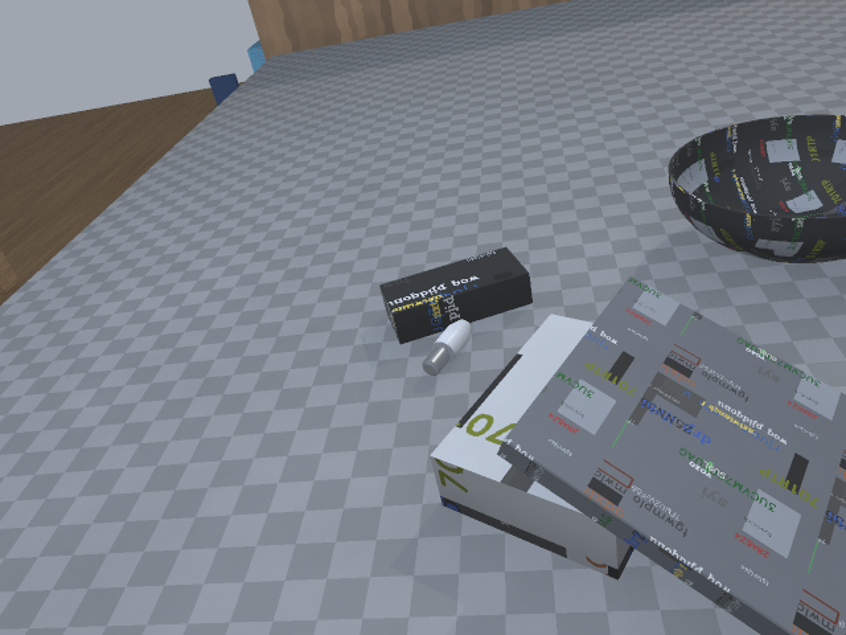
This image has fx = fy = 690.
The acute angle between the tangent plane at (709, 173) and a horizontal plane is 54°.
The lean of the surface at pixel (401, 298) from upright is 90°.
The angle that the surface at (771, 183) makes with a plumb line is 54°.
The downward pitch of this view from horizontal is 33°.
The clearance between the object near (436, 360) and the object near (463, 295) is 0.7 cm.
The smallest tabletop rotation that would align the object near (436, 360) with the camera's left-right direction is 60°.
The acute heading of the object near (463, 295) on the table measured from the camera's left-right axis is 15°.
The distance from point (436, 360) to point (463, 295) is 4.4 cm.
